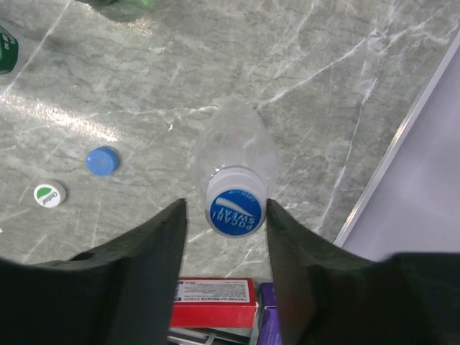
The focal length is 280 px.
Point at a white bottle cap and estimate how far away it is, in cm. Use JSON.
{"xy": [237, 193], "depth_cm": 12.7}
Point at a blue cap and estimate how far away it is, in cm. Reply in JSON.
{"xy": [103, 161], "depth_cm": 32.6}
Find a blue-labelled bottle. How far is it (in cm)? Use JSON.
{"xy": [235, 167], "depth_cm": 14.4}
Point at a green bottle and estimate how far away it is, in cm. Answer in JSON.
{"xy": [13, 54], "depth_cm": 26.0}
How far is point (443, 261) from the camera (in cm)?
3.4
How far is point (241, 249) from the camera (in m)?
0.391
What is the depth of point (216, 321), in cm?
37.0
